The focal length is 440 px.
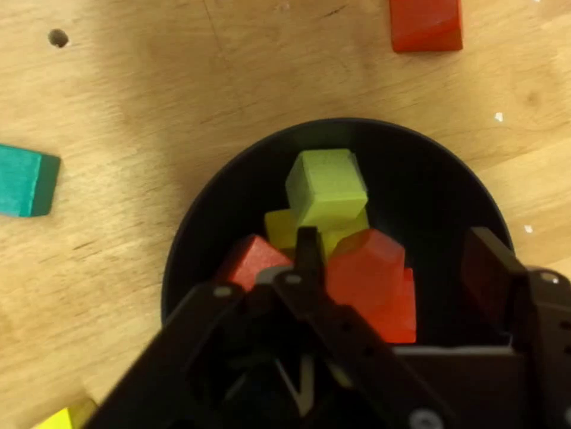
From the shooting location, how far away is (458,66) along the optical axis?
0.268 m

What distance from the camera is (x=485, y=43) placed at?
27.0 cm

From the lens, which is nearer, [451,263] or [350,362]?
[350,362]

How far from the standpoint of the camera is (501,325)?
13.2 centimetres

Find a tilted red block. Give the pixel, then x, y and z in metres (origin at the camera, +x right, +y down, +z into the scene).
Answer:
(253, 262), at (-0.016, 0.024, 0.221)

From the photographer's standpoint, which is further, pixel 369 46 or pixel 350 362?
pixel 369 46

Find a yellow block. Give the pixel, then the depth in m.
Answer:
(278, 229), 0.237 m

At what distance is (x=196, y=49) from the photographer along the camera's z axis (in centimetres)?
25.2

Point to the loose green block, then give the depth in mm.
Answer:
[4,179], 221 mm

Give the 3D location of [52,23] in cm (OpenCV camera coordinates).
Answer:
(-12.3, -10.1, 24.3)

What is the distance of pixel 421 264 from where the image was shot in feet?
0.832

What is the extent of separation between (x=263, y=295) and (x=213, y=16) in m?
0.189

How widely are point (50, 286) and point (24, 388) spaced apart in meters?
0.057

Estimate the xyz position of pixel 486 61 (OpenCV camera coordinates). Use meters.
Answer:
(0.128, -0.098, 0.270)

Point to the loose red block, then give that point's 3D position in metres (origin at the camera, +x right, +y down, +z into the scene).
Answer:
(425, 25), at (0.079, -0.106, 0.240)

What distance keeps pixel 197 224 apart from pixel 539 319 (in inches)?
5.75

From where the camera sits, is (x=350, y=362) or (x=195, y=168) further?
(x=195, y=168)

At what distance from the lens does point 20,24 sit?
0.793 ft

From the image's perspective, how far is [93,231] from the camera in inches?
9.85

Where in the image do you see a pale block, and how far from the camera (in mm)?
[330, 185], 212 mm

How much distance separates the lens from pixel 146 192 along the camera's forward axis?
0.828ft
